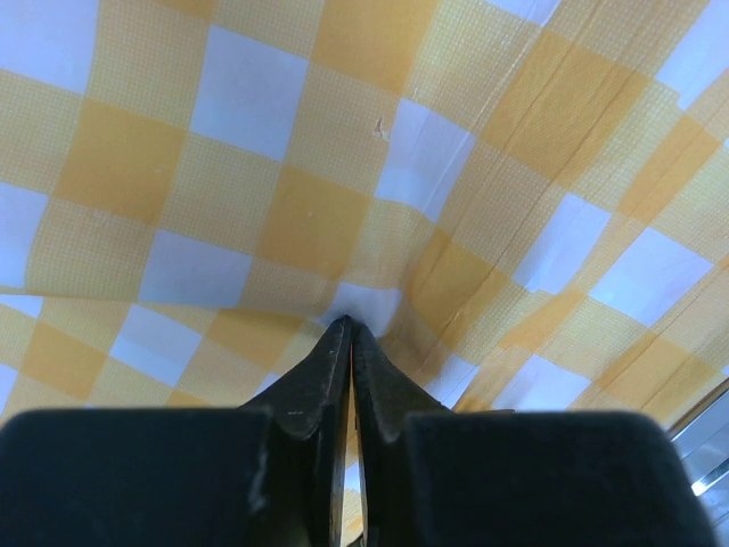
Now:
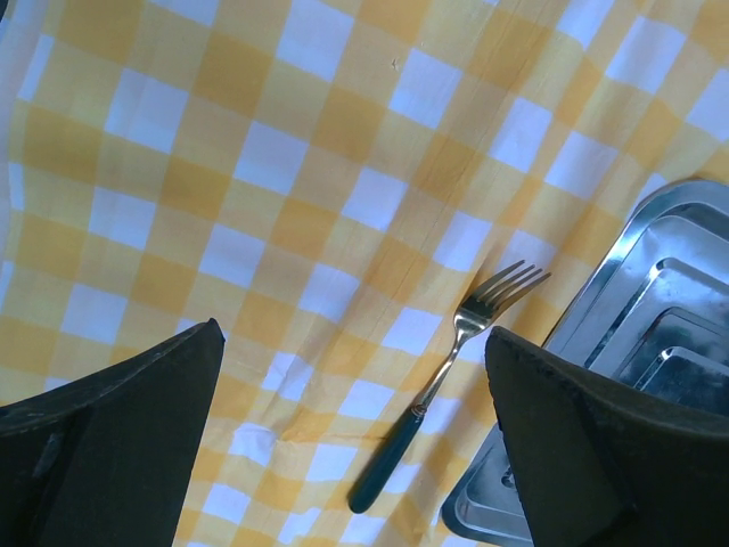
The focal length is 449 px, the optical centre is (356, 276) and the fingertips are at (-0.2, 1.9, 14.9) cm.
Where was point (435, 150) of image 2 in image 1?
[432, 254]
